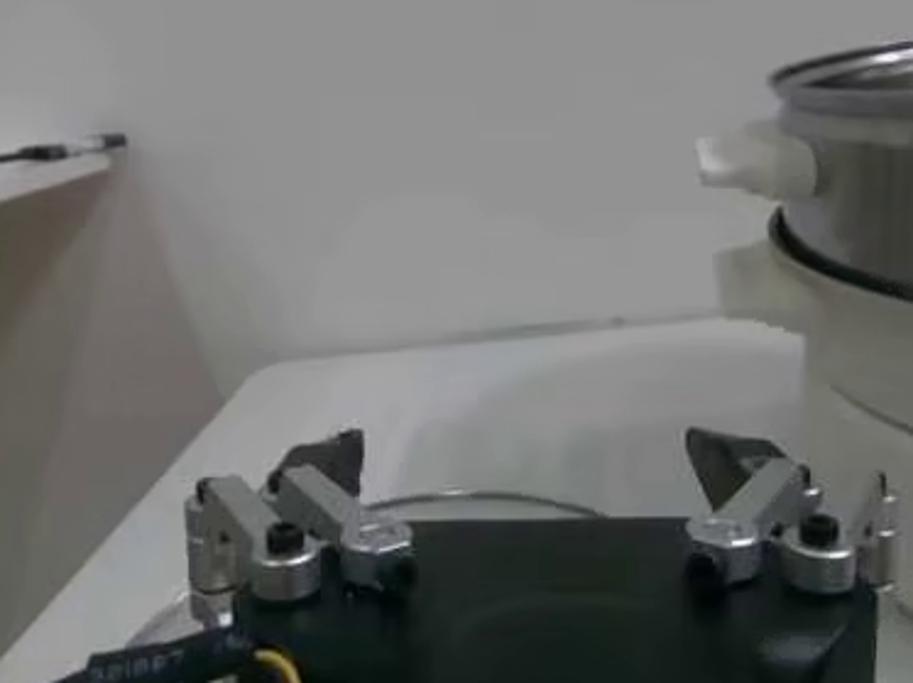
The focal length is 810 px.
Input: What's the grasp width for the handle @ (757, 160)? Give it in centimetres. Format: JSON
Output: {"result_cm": 4.9}
